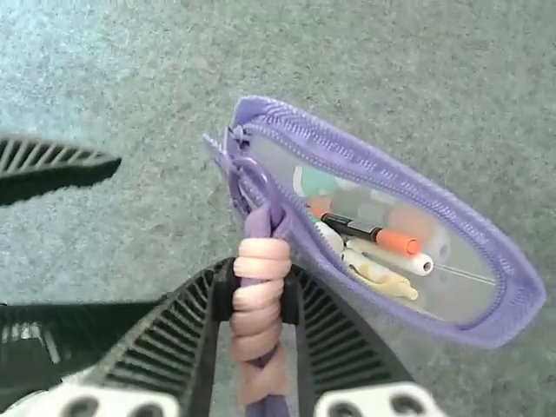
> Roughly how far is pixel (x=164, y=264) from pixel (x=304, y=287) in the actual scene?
About 248 millimetres
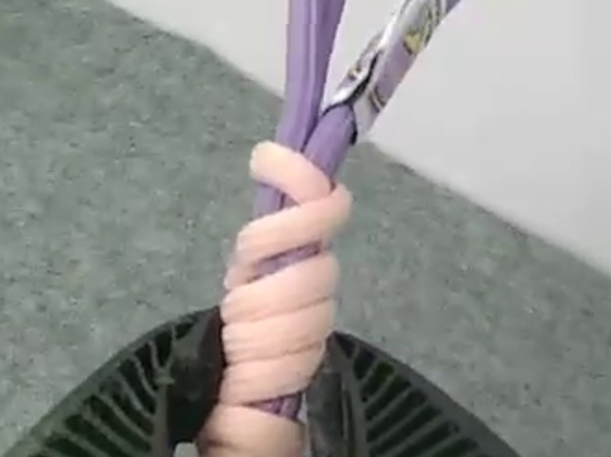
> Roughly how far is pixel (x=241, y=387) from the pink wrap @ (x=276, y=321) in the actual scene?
About 12 millimetres
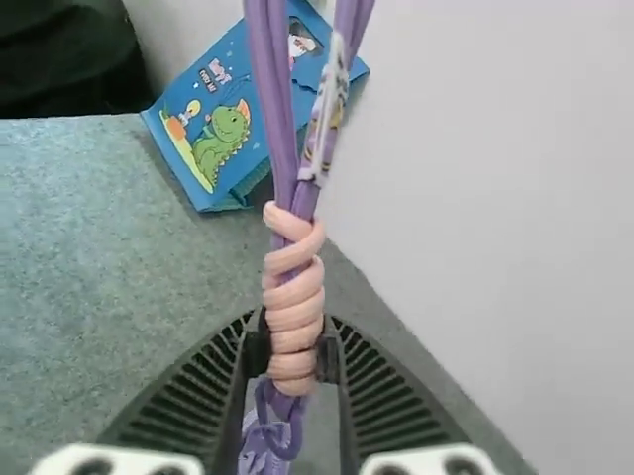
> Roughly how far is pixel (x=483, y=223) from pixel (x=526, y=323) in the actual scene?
About 109 millimetres
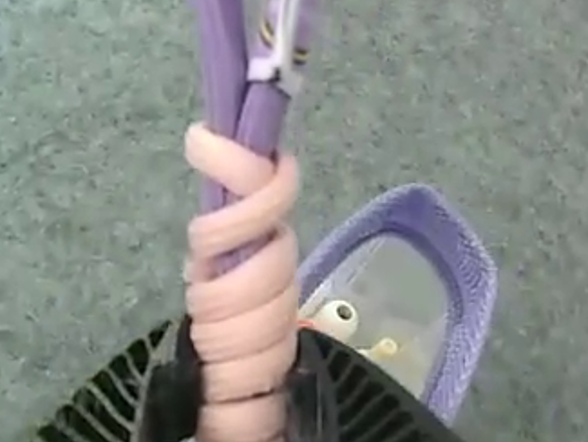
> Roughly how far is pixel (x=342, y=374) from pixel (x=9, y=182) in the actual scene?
About 294 millimetres
